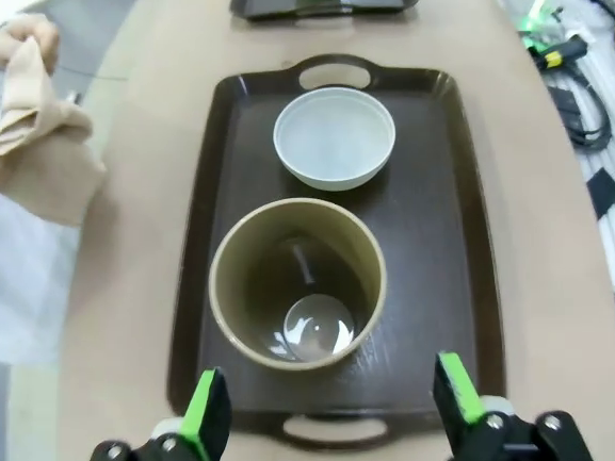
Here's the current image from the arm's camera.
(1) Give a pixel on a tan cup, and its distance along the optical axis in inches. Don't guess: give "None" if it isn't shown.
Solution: (296, 283), 13.0 inches
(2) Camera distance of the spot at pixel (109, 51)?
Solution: about 82.5 inches
